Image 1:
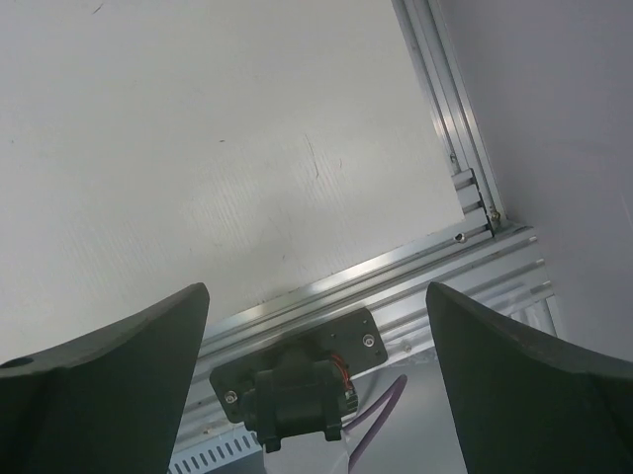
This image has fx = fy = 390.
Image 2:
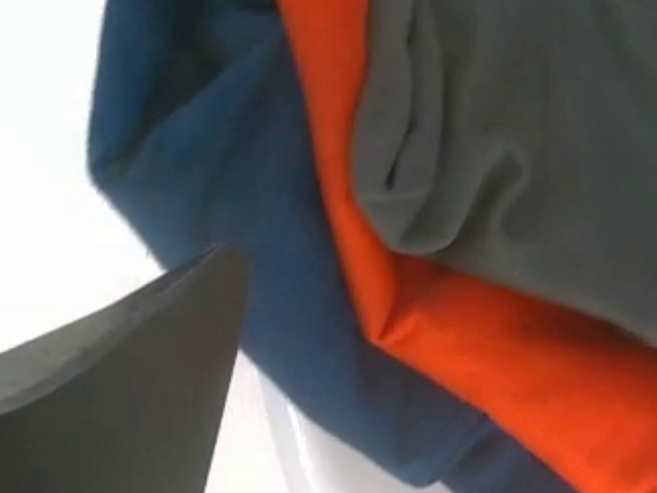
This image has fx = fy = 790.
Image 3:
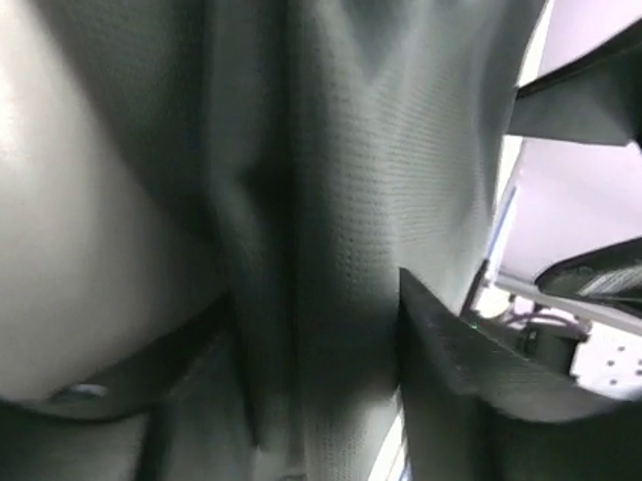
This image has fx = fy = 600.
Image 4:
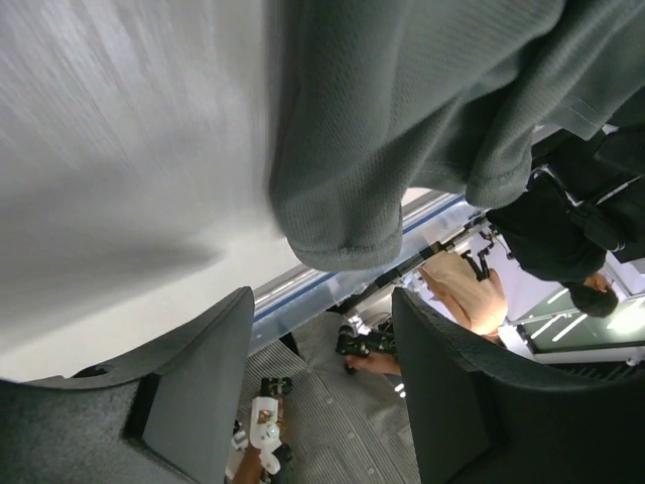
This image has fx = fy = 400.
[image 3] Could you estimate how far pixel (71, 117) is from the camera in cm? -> 8 cm
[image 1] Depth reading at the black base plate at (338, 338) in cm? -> 45 cm
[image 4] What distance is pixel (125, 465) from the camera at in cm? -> 6 cm
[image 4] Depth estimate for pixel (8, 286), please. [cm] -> 9 cm
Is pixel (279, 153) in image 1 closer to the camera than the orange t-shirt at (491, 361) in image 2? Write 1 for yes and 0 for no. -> 0
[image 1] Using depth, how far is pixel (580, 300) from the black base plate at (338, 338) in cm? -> 27 cm
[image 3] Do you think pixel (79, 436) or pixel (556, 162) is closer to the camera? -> Pixel (79, 436)
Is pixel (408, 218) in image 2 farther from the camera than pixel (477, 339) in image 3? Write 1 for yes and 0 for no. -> 1
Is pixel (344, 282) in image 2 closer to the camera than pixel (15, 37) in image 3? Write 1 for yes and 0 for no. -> 0
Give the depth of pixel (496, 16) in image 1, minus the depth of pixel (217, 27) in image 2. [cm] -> 19 cm
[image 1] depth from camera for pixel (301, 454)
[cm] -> 28 cm
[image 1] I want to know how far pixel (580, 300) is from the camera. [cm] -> 42 cm
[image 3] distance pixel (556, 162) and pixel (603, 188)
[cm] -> 8 cm
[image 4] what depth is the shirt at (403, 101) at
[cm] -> 9 cm
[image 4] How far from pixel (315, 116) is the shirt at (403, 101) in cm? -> 2 cm
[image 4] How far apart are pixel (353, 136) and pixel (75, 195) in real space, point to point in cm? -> 5 cm
